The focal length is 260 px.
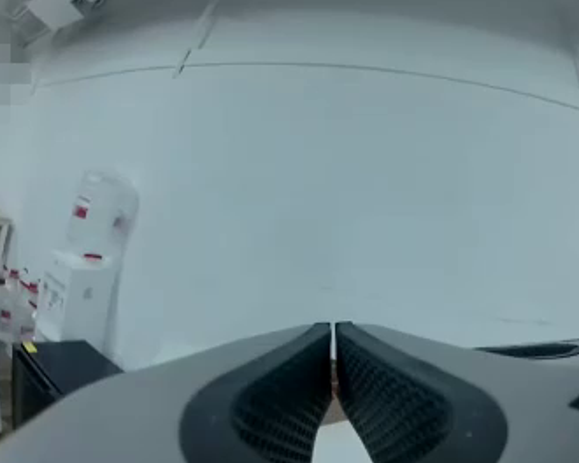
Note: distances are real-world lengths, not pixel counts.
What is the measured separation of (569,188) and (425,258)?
2.552 feet

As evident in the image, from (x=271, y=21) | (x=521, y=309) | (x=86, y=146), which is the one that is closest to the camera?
(x=521, y=309)

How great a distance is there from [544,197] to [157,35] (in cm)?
275.1

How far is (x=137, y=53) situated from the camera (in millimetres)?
1718

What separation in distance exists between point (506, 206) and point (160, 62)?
227.3 cm

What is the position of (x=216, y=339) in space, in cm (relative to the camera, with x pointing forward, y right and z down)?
(117.8, -33.2, 48.8)

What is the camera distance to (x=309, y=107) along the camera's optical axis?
1.201m

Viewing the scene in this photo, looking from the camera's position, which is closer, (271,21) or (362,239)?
(362,239)

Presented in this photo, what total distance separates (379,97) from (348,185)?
0.474 m

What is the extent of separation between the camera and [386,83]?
1.102 m

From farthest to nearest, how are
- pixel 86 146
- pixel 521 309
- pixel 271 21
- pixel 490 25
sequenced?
pixel 86 146
pixel 271 21
pixel 490 25
pixel 521 309

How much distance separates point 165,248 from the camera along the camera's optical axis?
1.330 m

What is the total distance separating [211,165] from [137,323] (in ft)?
3.002

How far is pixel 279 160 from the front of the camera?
1.206m

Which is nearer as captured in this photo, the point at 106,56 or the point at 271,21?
the point at 271,21

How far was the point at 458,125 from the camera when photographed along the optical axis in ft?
3.203

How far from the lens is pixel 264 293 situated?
1143 mm

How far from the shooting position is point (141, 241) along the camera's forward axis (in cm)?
138.6

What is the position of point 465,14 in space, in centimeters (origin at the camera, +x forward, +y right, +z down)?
(101.0, 100.2, -125.5)

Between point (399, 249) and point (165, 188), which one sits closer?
point (399, 249)

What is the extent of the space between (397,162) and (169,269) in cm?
119.7

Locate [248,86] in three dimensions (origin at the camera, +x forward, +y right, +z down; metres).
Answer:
(1.330, -0.248, -0.790)

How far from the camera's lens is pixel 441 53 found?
3.392 feet
